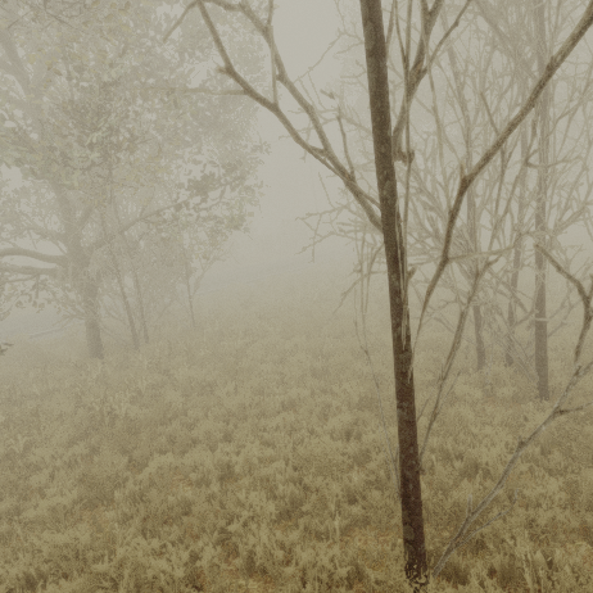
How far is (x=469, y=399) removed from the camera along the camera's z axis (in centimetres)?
668

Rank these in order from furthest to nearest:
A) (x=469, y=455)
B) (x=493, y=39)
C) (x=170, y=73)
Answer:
(x=170, y=73) > (x=493, y=39) > (x=469, y=455)

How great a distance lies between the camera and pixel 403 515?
3488mm

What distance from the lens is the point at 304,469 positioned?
542 cm

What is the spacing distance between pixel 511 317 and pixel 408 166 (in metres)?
6.69

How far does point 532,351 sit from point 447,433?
11.1 ft

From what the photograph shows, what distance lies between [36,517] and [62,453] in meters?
1.70

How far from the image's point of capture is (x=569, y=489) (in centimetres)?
450

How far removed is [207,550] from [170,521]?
54.1 inches

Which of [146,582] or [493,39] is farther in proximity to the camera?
[493,39]

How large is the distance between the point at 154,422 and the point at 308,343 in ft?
13.9

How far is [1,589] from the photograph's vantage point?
3952 mm

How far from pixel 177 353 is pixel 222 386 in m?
2.99

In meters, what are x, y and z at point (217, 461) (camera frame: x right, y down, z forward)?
(-1.16, 2.44, 6.06)

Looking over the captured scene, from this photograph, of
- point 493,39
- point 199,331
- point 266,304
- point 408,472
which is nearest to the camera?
point 408,472

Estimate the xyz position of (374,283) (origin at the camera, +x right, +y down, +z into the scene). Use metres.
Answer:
(3.21, -0.54, 16.84)

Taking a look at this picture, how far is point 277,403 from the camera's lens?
7738mm

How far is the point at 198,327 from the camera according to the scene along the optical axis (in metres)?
13.8

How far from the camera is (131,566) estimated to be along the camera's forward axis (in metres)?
4.22

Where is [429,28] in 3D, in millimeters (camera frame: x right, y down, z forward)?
(791, -1585, 2437)

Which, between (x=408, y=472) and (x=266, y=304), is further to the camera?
(x=266, y=304)

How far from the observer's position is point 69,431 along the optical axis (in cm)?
728
